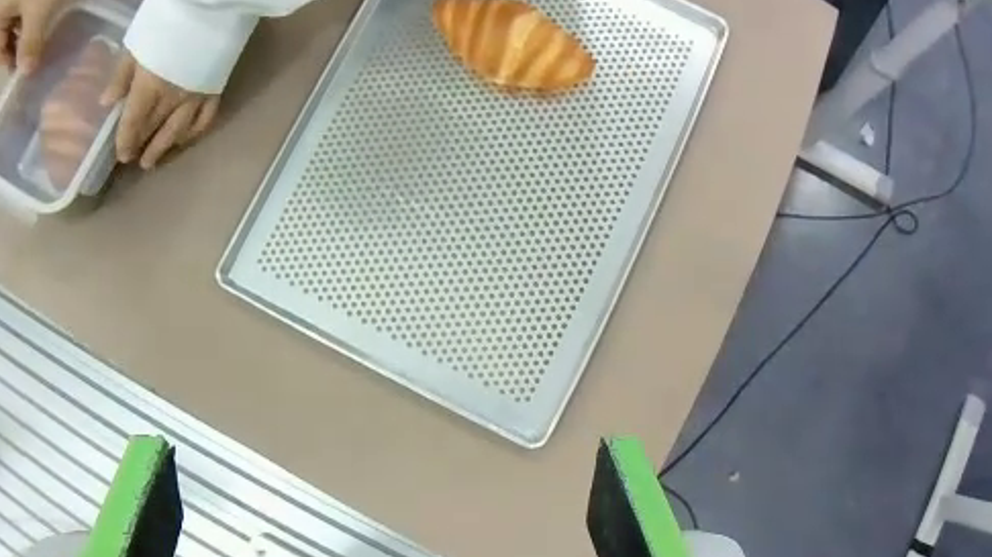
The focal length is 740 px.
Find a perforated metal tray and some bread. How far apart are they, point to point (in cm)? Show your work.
Perforated metal tray: at (445, 227), depth ≈ 60.8 cm
Bread: at (509, 43), depth ≈ 58.1 cm
Difference across the image ≈ 15.7 cm
Depth difference = 60.8 - 58.1 = 2.7 cm
Distance = √(difference across the image² + depth difference²) = √(15.7² + 2.7²) = 15.9 cm
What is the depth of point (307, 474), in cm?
59.0
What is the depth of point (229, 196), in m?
0.643
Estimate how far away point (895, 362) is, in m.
1.340
